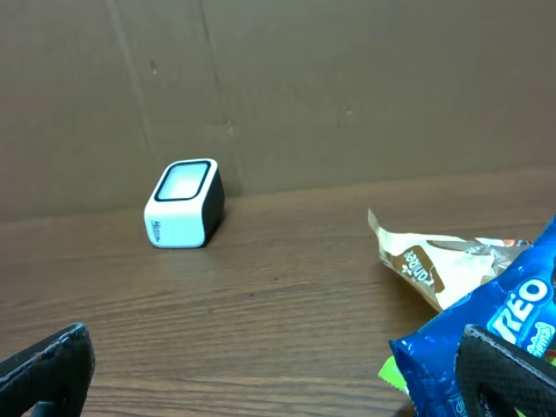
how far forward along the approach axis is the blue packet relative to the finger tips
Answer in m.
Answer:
Approx. 0.106 meters
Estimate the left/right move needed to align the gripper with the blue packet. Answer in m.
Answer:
Right 0.151 meters
